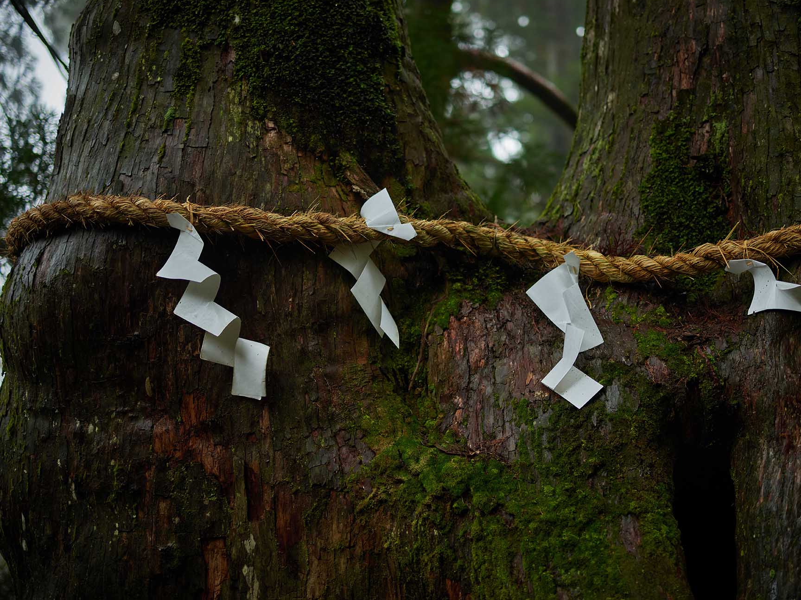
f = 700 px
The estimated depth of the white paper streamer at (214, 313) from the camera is 0.94 m.
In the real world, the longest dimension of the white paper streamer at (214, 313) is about 0.28 m.
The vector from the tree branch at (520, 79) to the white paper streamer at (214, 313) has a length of 2.08 m.
